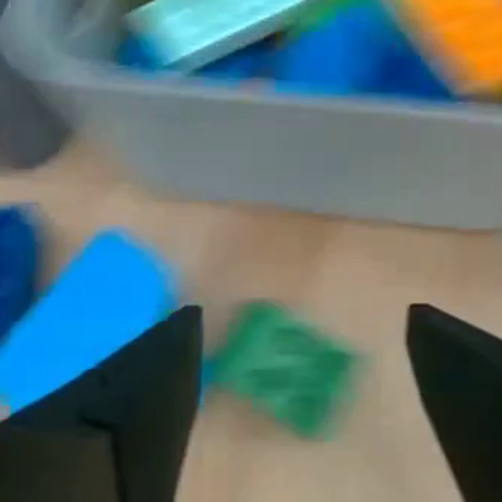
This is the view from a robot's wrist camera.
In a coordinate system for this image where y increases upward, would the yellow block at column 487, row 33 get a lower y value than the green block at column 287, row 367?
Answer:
No
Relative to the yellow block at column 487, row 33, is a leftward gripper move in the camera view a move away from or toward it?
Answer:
Away from
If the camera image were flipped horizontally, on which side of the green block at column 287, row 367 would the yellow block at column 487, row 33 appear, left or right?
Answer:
Left
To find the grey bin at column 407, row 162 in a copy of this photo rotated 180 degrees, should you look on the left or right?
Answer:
Left
